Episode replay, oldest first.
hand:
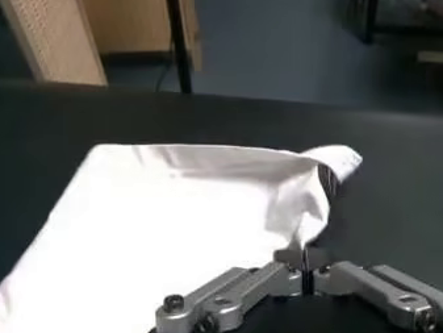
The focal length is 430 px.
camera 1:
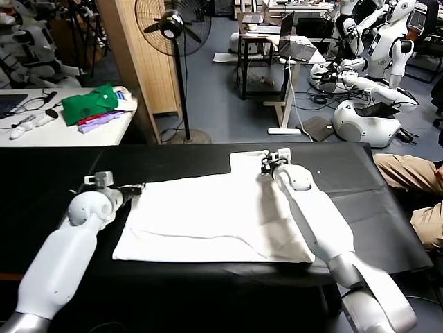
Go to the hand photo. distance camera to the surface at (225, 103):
332 millimetres
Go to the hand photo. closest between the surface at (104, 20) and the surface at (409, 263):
the surface at (409, 263)
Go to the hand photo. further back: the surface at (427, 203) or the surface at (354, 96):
the surface at (354, 96)
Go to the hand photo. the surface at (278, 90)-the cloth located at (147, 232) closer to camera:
the cloth located at (147, 232)
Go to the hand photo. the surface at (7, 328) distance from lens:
216 millimetres
